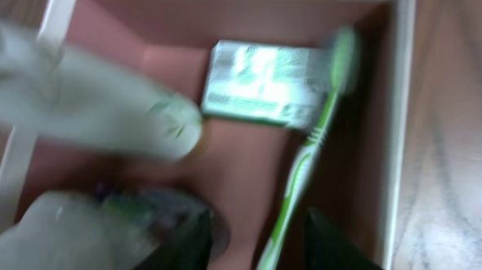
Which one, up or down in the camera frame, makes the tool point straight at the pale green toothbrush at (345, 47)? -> up
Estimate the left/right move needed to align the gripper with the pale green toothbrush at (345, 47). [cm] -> right by 5.9 cm
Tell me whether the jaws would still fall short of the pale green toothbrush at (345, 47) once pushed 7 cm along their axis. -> yes
